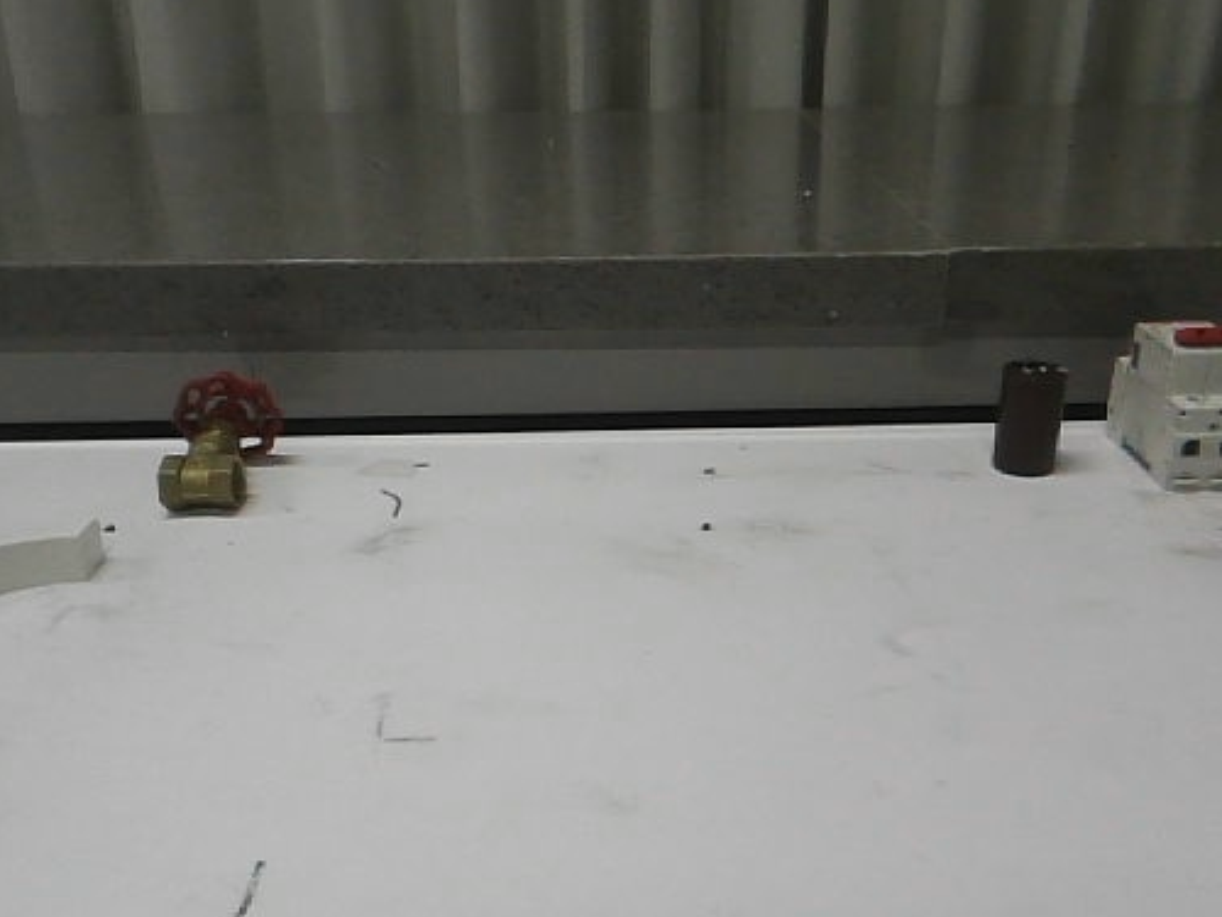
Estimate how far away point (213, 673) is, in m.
0.444
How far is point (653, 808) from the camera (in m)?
0.370
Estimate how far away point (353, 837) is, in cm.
35.9
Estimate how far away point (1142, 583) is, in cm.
49.9
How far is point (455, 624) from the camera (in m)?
0.473
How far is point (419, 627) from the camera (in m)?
0.473
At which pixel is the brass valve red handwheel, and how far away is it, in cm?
(218, 409), 60.2 cm
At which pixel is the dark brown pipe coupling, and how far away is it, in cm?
(1030, 419), 57.7 cm
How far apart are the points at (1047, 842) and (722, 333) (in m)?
0.353
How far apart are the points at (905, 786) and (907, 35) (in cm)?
107.9
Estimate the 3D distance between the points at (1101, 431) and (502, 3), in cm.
81.7
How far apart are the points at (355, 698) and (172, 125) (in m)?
0.993
